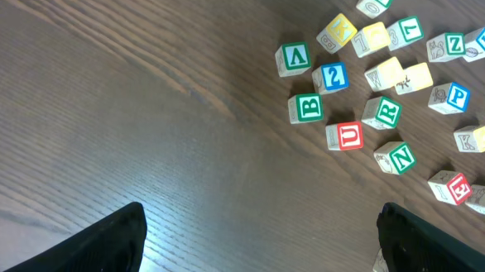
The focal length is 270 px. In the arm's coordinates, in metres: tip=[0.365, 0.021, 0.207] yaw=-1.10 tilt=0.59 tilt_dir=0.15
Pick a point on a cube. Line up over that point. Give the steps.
Cube: at (482, 40)
Where the gripper would land: (218, 172)
Error right in the picture ≈ 0.336 m
Error up in the picture ≈ 0.172 m
Picture right, in the arm's axes = (cos(yaw), sin(yaw)) = (cos(-1.10), sin(-1.10)) = (0.454, -0.891)
Picture up, in the arm's axes = (-sin(yaw), cos(yaw)) = (0.891, 0.454)
Move = error right × picture right + error up × picture up = 0.336 × (0.454, -0.891) + 0.172 × (0.891, 0.454) = (0.306, -0.221) m
New position = tip + move = (0.365, 0.021) + (0.306, -0.221) = (0.671, -0.200) m
Distance to move = √(0.306² + (-0.221)²) = 0.377 m
Lined up already (within 0.02 m)? 0.377 ≥ 0.02, so no
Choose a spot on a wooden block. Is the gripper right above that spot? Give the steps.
Wooden block: at (450, 186)
Where the gripper would land: (218, 172)
Error right in the picture ≈ 0.278 m
Error up in the picture ≈ -0.017 m
Picture right, in the arm's axes = (cos(yaw), sin(yaw)) = (cos(-1.10), sin(-1.10)) = (0.454, -0.891)
Picture up, in the arm's axes = (-sin(yaw), cos(yaw)) = (0.891, 0.454)
Move = error right × picture right + error up × picture up = 0.278 × (0.454, -0.891) + (-0.017) × (0.891, 0.454) = (0.111, -0.255) m
New position = tip + move = (0.365, 0.021) + (0.111, -0.255) = (0.476, -0.234) m
Distance to move = √(0.111² + (-0.255)²) = 0.278 m
Lined up (within 0.02 m)? 0.278 ≥ 0.02, so no
